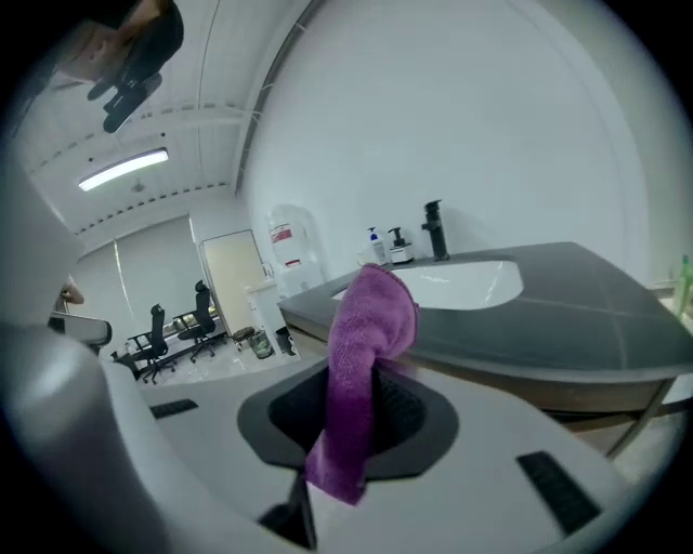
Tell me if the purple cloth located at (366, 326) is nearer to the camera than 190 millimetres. Yes
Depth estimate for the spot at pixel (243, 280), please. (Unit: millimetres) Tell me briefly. 2543 millimetres, roughly.
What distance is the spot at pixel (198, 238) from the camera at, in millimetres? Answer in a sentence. Its depth is about 2359 millimetres.
